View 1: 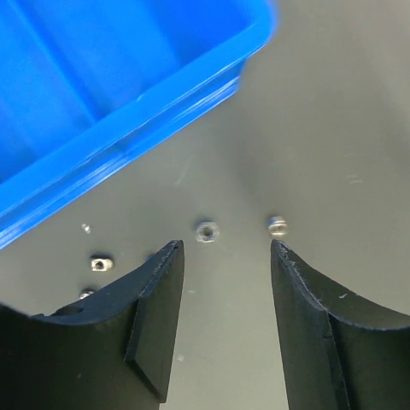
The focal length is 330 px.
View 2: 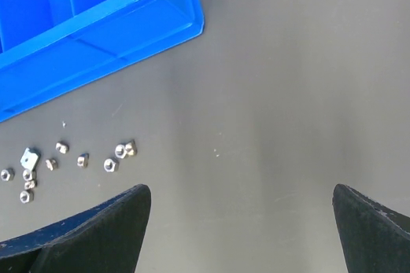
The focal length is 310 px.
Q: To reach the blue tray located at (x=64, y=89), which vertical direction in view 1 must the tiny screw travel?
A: up
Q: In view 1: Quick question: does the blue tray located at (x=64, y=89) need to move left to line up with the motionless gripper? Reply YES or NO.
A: NO
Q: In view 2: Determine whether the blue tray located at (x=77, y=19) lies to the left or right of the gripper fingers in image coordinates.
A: left
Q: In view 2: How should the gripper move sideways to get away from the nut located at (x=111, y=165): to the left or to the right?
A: right
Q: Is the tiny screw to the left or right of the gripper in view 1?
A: left
